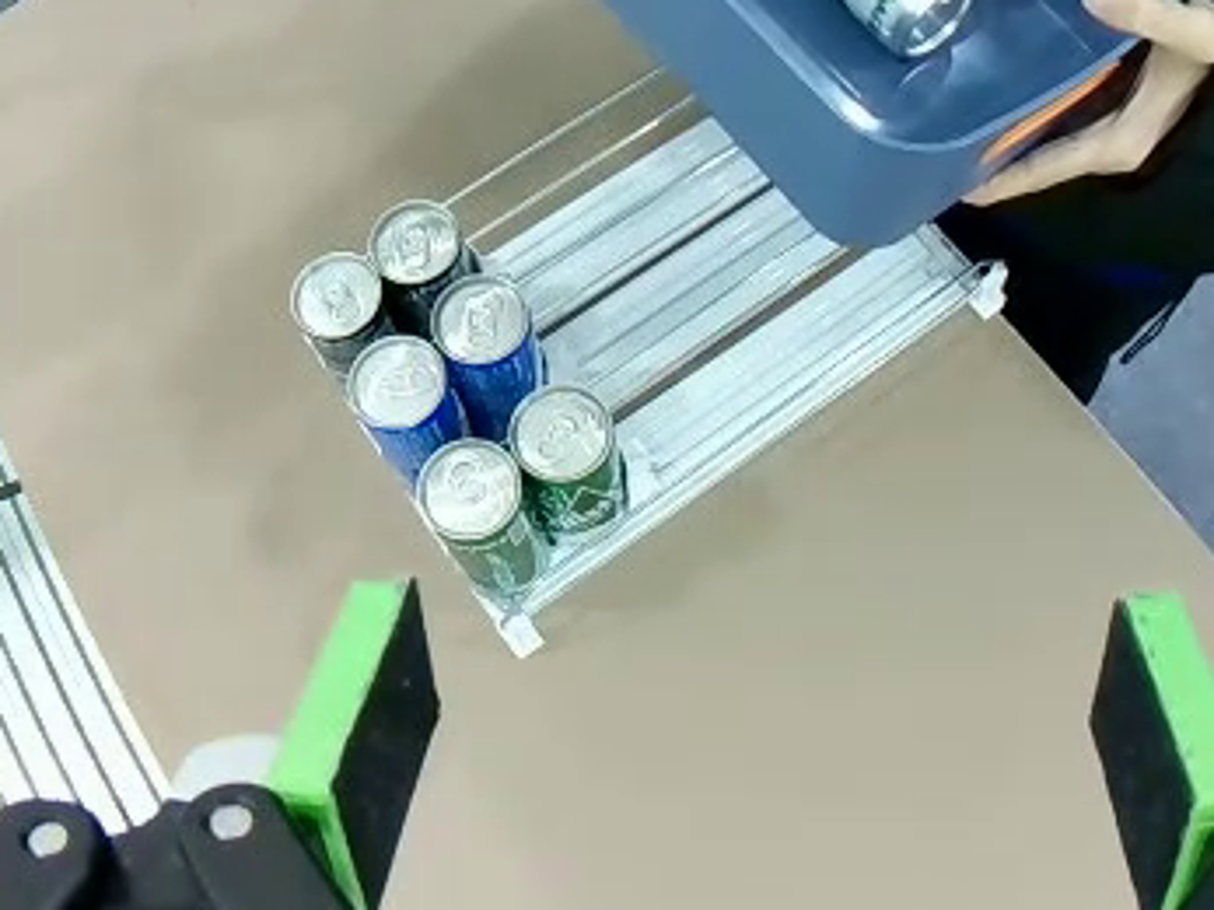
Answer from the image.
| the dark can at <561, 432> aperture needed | 0.047 metres. |
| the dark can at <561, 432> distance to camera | 0.619 metres. |
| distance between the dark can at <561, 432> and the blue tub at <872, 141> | 0.233 metres. |
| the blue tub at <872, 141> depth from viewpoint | 0.485 metres. |
